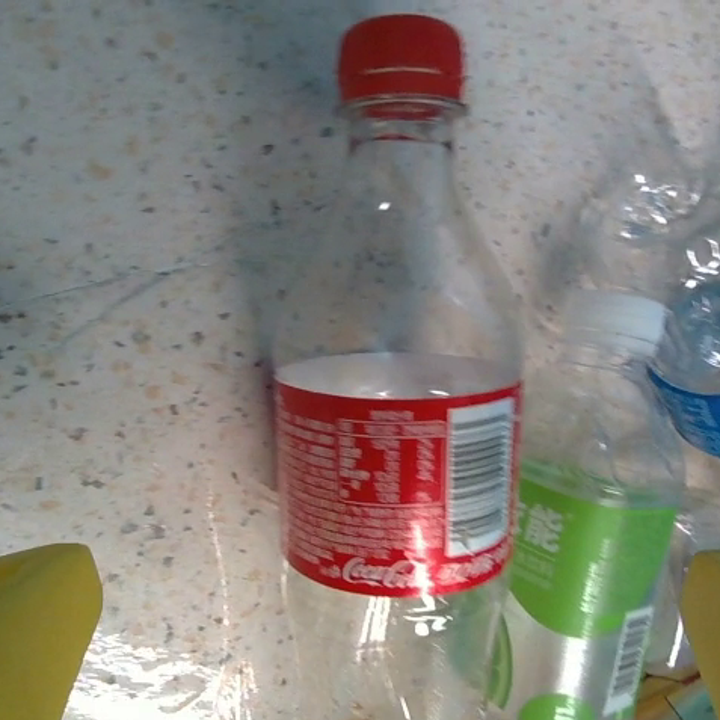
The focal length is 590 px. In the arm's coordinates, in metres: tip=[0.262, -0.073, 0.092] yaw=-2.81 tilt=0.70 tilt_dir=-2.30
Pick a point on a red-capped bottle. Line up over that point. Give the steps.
Red-capped bottle: pixel (403, 453)
Spot straight below the gripper: (213, 450)
Gap right in the picture ~ 0.021 m
Gap up in the picture ~ 0.010 m
Picture right, in the arm's axes = (cos(yaw), sin(yaw)) = (cos(-2.81), sin(-2.81)) = (-0.946, -0.326)
Picture up, in the arm's axes = (-sin(yaw), cos(yaw)) = (0.326, -0.946)
Move = gap right * picture right + gap up * picture up = 0.021 * (-0.946, -0.326) + 0.010 * (0.326, -0.946) = (-0.017, -0.016) m
Goal = tip + move = (0.262, -0.073) + (-0.017, -0.016) = (0.245, -0.089) m
Distance to move = sqrt((-0.017)**2 + (-0.016)**2) = 0.023 m
Already lined up (within 0.02 m)? 0.023 >= 0.02, so no
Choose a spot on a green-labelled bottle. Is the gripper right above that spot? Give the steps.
Green-labelled bottle: pixel (584, 574)
Spot straight below the gripper: (213, 450)
Gap right in the picture ~ 0.092 m
Gap up in the picture ~ -0.041 m
Picture right, in the arm's axes = (cos(yaw), sin(yaw)) = (cos(-2.81), sin(-2.81)) = (-0.946, -0.326)
Picture up, in the arm's axes = (-sin(yaw), cos(yaw)) = (0.326, -0.946)
Move = gap right * picture right + gap up * picture up = 0.092 * (-0.946, -0.326) + (-0.041) * (0.326, -0.946) = (-0.100, 0.009) m
Goal = tip + move = (0.262, -0.073) + (-0.100, 0.009) = (0.162, -0.064) m
Distance to move = sqrt((-0.100)**2 + 0.009**2) = 0.100 m
Lined up (within 0.02 m)? 0.100 >= 0.02, so no
